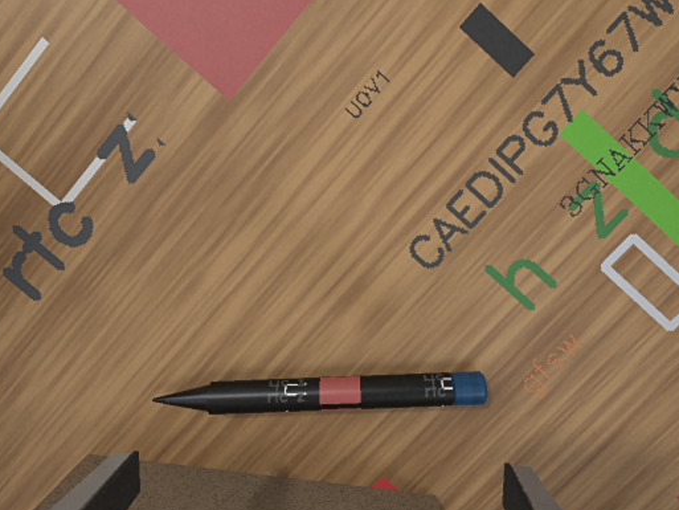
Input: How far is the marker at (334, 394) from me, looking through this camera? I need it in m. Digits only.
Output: 0.17
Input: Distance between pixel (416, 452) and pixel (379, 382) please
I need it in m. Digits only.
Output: 0.04
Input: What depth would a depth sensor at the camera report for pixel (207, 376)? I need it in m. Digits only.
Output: 0.19
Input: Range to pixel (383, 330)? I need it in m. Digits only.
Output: 0.18
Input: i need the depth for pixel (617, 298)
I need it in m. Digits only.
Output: 0.17
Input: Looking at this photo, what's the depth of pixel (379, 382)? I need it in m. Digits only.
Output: 0.17
